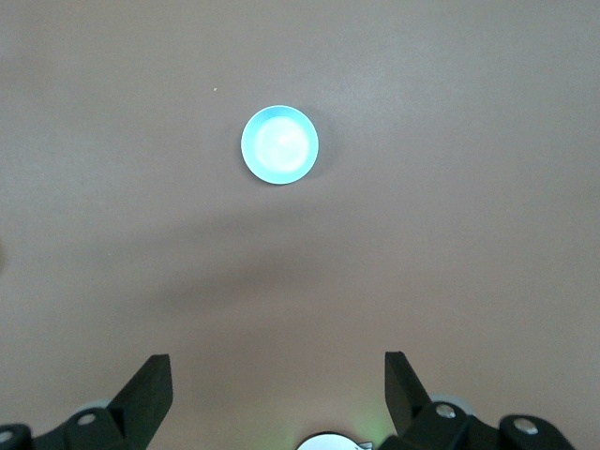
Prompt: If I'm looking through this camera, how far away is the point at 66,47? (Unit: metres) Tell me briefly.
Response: The range from the camera to the point at 66,47 is 0.575 m.

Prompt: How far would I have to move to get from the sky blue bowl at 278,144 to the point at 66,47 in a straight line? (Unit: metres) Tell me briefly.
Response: The sky blue bowl at 278,144 and the point at 66,47 are 0.372 m apart.

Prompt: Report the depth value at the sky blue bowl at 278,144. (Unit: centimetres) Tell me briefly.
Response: The camera is separated from the sky blue bowl at 278,144 by 59.9 cm.

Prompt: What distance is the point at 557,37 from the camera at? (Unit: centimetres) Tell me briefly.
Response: The point at 557,37 lies at roughly 56.7 cm from the camera.

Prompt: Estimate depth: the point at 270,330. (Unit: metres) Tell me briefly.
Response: The estimated depth of the point at 270,330 from the camera is 0.674 m.

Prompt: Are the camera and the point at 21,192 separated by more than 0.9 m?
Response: No

